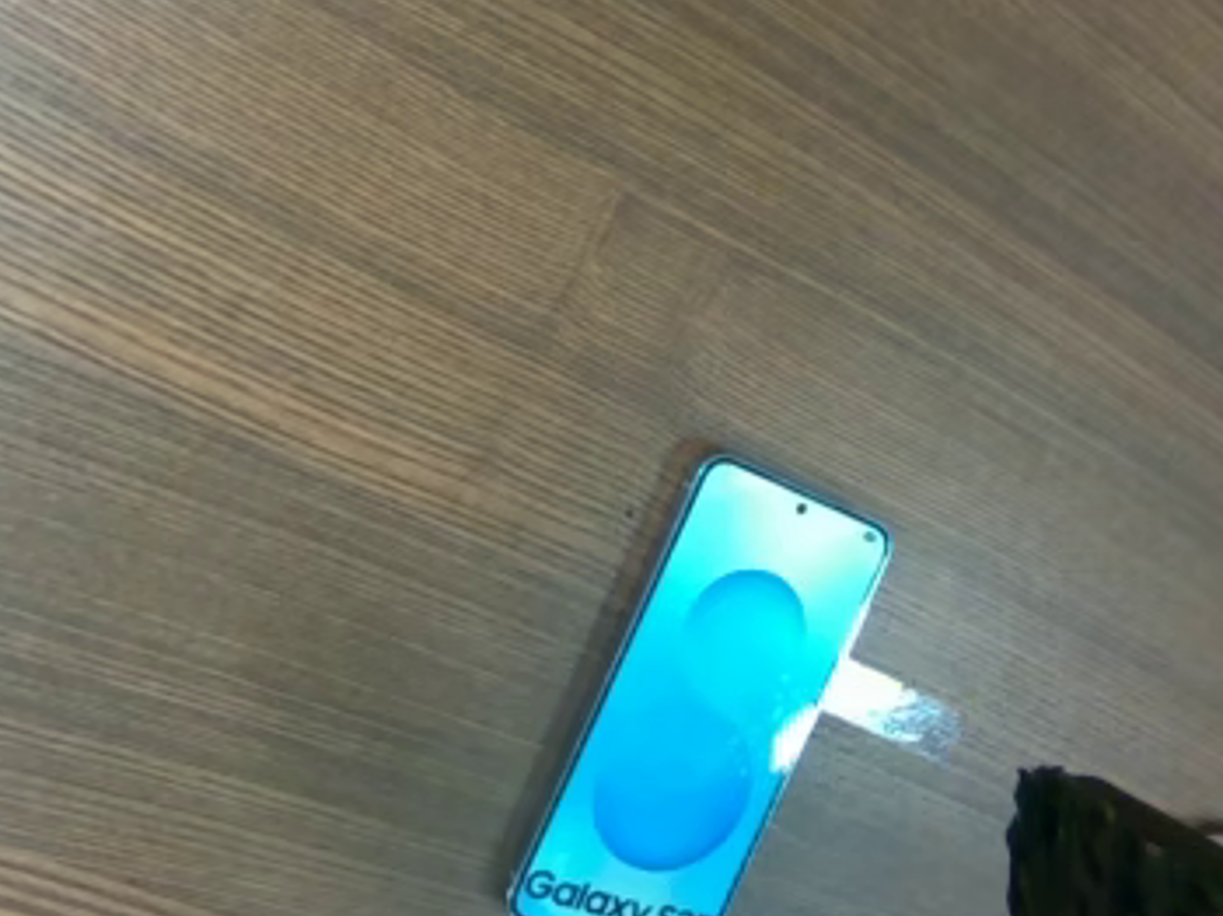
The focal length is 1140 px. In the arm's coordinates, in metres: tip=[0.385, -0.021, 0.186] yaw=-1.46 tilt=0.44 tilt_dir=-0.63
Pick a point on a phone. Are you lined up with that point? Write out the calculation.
Phone: at (770, 568)
Where the gripper would land: (256, 453)
Gap right in the image ≈ 0.145 m
Gap up in the image ≈ -0.037 m
Image right, in the arm's axes = (cos(yaw), sin(yaw)) = (cos(-1.46), sin(-1.46)) = (0.111, -0.994)
Image up, in the arm's axes = (-sin(yaw), cos(yaw)) = (0.994, 0.111)
Move = gap right × image right + gap up × image up = 0.145 × (0.111, -0.994) + (-0.037) × (0.994, 0.111) = (-0.021, -0.148) m
New position = tip + move = (0.385, -0.021) + (-0.021, -0.148) = (0.364, -0.169) m
Distance to move = √((-0.021)² + (-0.148)²) = 0.149 m
Lined up (within 0.02 m)? 0.149 ≥ 0.02, so no
